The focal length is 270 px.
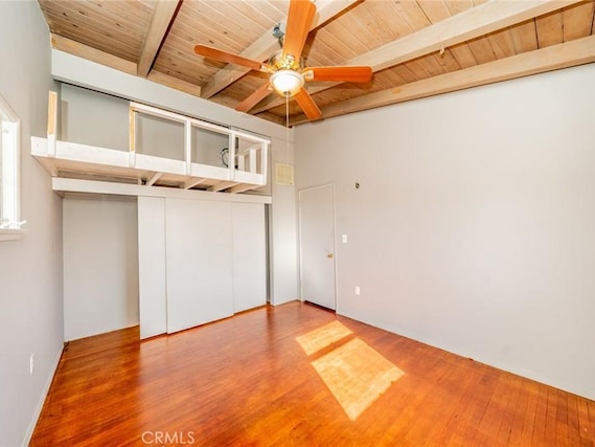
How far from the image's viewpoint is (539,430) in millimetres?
1831

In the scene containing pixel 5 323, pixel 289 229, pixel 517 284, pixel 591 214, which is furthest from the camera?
pixel 289 229

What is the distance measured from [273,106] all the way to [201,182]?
1587mm

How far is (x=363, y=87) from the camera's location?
11.3 ft

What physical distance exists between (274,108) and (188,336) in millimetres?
3613

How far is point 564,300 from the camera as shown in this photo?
7.40 feet

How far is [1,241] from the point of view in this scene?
60.4 inches

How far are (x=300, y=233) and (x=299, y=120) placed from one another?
2.01 metres

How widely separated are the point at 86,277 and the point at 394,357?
3897mm

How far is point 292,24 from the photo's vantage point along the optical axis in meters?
1.75

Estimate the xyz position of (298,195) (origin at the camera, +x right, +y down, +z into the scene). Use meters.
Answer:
(0.03, -0.52, 4.86)

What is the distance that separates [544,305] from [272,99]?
4023 millimetres

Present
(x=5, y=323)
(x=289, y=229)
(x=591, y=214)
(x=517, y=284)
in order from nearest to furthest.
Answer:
(x=5, y=323) < (x=591, y=214) < (x=517, y=284) < (x=289, y=229)

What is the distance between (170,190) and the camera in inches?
141

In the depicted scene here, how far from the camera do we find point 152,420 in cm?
203

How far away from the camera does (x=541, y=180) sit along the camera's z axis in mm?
2358

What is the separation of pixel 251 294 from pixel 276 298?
0.46 meters

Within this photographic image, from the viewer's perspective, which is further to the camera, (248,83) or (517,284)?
(248,83)

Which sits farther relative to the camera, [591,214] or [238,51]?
[238,51]

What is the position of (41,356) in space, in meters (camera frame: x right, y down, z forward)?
(-2.05, 1.07, 2.21)

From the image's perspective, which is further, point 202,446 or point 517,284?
point 517,284

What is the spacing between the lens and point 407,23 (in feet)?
7.56

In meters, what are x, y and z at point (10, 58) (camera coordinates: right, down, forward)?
(-1.76, -1.02, 1.71)
